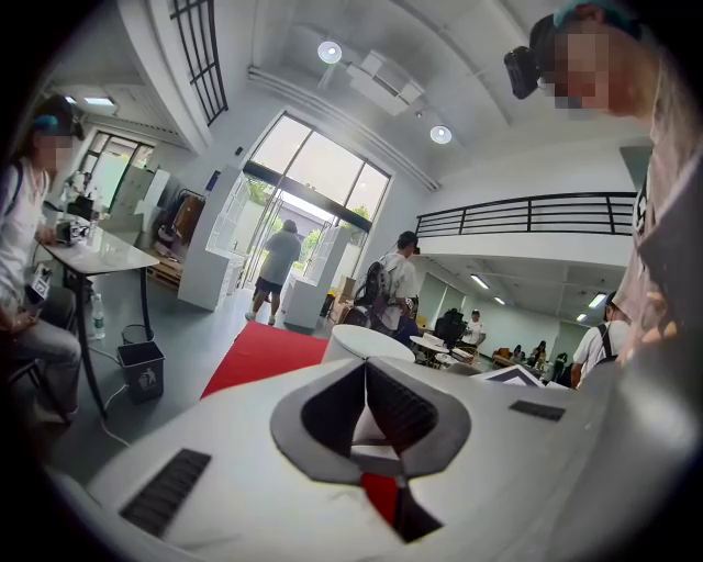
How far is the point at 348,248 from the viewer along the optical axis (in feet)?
14.822

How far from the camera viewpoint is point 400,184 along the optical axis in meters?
4.629

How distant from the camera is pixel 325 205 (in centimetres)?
406.9

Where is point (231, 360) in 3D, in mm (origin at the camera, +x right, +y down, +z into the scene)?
(-357, 235, 367)

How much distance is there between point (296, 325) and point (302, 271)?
1.882 meters

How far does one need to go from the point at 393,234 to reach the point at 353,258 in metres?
1.395

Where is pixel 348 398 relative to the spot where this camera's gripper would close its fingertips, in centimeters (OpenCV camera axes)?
(-1.6, 4.1, 0.0)

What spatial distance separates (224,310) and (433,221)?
5412 millimetres

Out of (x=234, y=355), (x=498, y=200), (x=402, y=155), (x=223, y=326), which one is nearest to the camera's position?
(x=234, y=355)

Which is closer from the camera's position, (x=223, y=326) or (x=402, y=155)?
(x=223, y=326)

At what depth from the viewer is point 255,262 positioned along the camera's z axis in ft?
12.285

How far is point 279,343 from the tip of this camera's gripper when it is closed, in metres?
0.599

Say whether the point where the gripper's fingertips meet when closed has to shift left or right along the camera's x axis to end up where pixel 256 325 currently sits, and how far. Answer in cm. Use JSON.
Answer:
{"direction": "left", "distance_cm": 44.4}

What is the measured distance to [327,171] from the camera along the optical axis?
13.167 ft

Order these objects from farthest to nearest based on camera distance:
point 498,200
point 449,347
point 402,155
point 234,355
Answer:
point 402,155 > point 498,200 > point 449,347 > point 234,355

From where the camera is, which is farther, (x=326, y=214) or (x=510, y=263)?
(x=326, y=214)

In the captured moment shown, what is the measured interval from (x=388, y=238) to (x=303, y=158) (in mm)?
3193

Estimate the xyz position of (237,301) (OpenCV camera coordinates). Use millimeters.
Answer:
(-2220, 448, 2627)

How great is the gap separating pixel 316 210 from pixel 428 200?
358.9 centimetres

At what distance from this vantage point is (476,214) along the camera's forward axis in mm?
3441

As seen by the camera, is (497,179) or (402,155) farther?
(402,155)

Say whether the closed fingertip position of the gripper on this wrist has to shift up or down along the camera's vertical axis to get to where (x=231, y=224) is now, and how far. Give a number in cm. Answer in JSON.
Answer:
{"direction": "up", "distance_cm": 100.6}

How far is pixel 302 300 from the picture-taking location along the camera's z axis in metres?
2.884

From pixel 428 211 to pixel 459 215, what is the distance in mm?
1211

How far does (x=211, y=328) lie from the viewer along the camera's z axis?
4.967ft

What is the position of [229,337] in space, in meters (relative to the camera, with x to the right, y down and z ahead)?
(-1.498, 0.701, 1.561)

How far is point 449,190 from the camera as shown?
4288 millimetres
